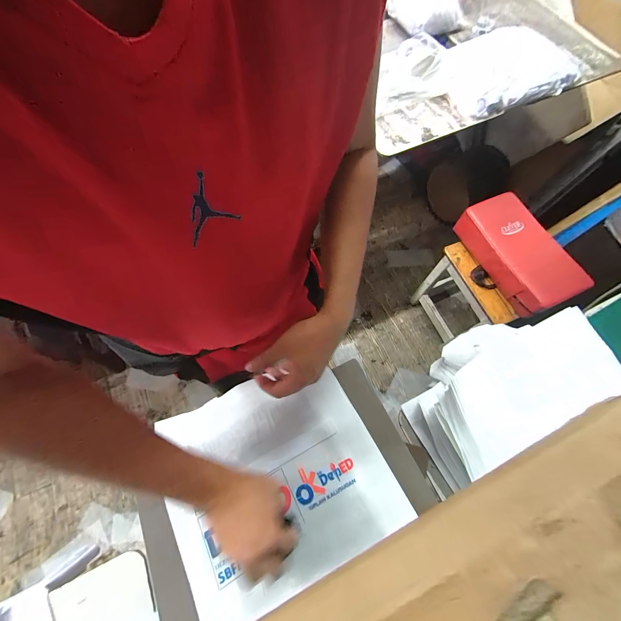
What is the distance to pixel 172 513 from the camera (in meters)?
0.392

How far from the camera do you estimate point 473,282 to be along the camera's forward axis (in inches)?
38.37

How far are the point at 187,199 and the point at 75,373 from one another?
0.732ft

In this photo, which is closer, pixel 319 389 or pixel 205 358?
pixel 319 389

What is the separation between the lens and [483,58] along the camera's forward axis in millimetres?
851

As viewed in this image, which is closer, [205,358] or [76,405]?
[76,405]

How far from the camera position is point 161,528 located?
38.8cm

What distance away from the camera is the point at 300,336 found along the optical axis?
35.3cm

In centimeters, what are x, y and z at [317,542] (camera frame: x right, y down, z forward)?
(1.0, 30.8, 37.7)

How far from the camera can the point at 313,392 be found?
1.494 ft

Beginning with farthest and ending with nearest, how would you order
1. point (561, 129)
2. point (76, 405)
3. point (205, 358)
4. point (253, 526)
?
point (561, 129) > point (205, 358) > point (253, 526) > point (76, 405)

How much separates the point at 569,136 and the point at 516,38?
1.382ft

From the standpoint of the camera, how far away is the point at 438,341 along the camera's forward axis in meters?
1.355

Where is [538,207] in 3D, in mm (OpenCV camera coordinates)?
(1102, -499, 1373)

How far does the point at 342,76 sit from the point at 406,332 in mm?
1294

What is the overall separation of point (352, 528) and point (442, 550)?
0.379 m

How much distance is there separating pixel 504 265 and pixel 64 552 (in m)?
1.905

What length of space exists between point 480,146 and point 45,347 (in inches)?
70.34

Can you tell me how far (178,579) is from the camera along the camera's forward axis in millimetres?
367

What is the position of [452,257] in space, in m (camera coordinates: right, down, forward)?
(0.508, -0.190, 1.019)

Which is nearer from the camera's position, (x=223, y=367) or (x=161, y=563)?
(x=161, y=563)

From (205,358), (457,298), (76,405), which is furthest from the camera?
(457,298)

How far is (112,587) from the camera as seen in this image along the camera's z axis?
0.480 meters
